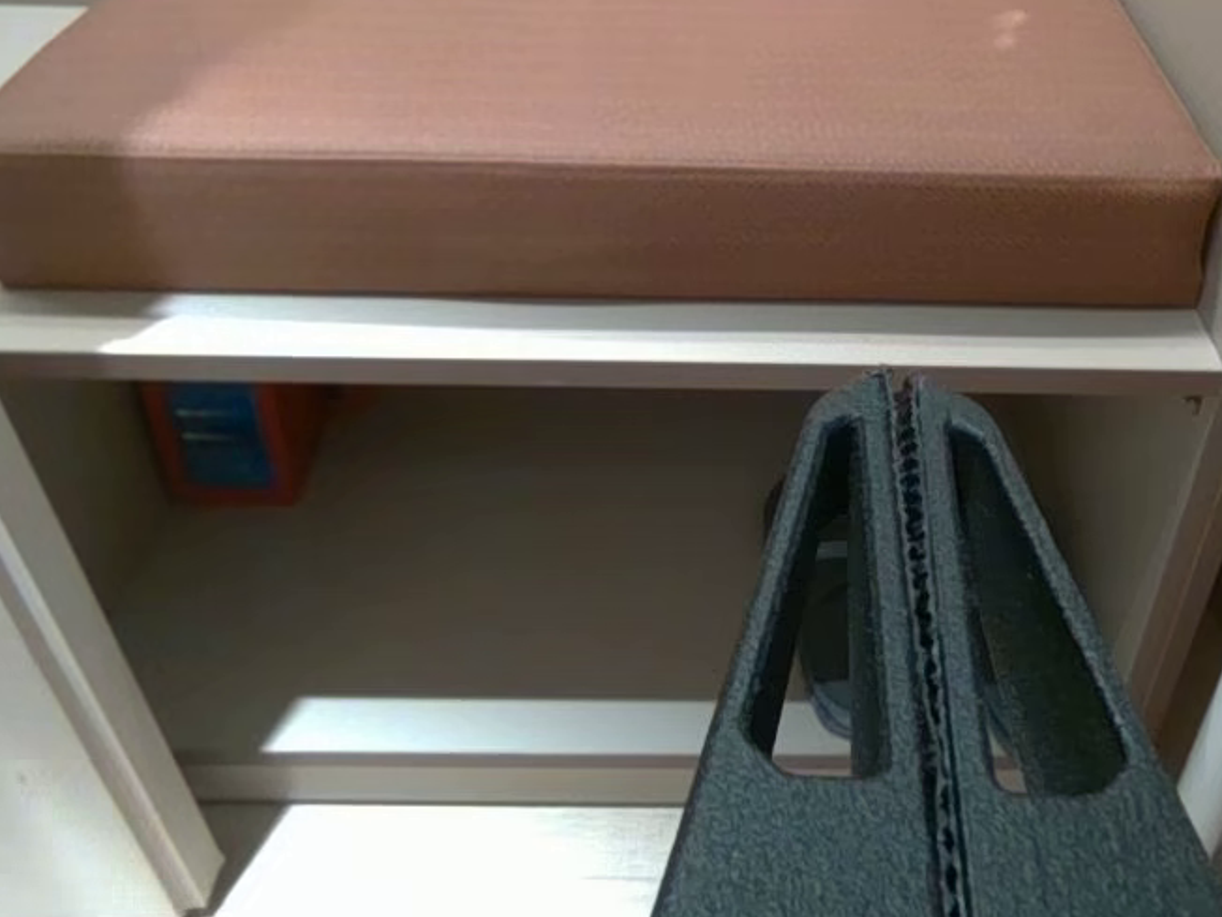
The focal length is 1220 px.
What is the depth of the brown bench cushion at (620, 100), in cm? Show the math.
Physical span ≈ 64.5 cm
Edge pixels: (2, 89), (1182, 110)
Span in pixels = √((1182 − 2)² + (110 − 89)²) = 1180 px
Depth = focal length × physical span / span in pixels = 1220 × 64.5 / 1180 = 66.7 cm
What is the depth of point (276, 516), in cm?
102.3
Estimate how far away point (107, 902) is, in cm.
78.9
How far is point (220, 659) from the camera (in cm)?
92.1
